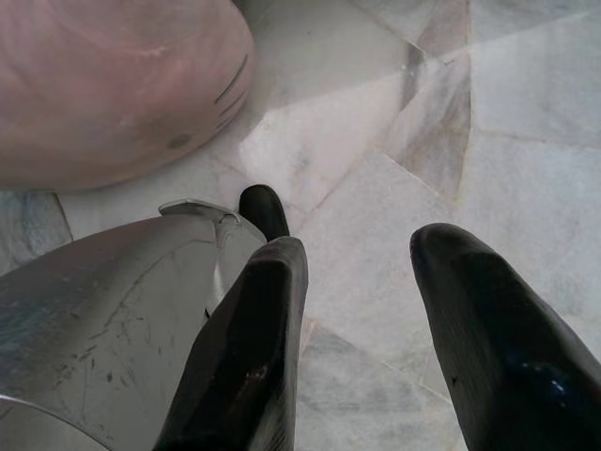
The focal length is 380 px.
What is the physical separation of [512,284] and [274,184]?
56.2 cm

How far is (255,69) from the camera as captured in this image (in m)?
0.601

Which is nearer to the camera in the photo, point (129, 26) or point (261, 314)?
point (261, 314)

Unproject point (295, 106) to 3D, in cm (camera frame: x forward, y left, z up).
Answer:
(60.7, 0.4, 17.9)

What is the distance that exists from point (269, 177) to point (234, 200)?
7.0 centimetres

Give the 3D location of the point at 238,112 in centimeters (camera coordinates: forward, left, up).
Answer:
(60.8, 9.6, 17.0)

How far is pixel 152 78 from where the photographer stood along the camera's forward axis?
0.365m

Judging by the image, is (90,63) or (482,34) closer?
(90,63)

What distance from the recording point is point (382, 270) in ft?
2.053

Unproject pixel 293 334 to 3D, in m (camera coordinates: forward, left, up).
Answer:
(0.064, 0.001, -0.020)

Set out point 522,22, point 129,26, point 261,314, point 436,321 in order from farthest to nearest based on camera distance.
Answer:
point 522,22 → point 129,26 → point 436,321 → point 261,314

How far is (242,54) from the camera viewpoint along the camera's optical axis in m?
0.459

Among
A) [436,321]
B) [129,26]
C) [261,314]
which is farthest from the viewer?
[129,26]

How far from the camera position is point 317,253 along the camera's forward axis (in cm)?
62.5

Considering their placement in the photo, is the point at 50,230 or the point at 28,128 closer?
the point at 28,128

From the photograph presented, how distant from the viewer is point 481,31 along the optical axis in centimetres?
59.9

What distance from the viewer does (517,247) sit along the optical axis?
2.059 ft

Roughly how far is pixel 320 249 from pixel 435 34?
1.278ft

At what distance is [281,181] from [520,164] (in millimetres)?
394

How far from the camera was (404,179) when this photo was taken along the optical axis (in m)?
0.615

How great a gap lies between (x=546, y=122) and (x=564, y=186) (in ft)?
0.362

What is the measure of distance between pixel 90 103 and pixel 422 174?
0.475 meters

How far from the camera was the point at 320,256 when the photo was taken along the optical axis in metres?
0.625
